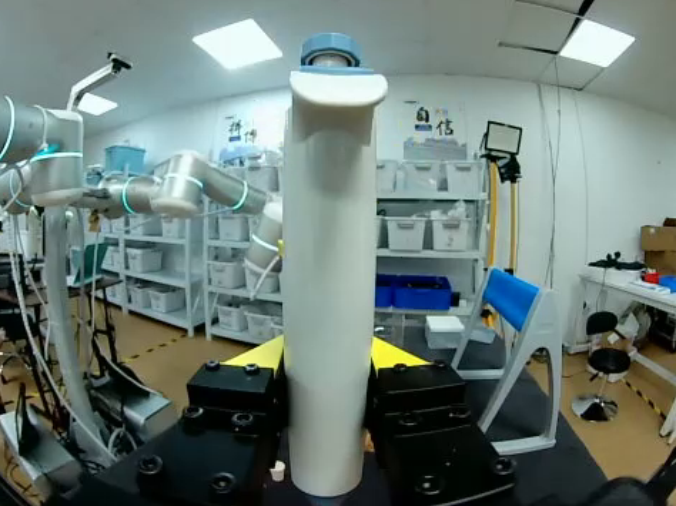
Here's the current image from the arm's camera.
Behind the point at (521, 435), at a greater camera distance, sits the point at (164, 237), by 2.27 meters.
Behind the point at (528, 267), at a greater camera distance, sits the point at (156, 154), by 0.95 meters.
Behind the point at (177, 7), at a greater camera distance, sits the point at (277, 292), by 1.08 meters.
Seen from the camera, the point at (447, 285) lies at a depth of 2.27 meters.
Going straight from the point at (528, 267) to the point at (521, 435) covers 2.45 meters.
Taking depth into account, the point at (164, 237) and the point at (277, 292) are 1.32 meters apart.
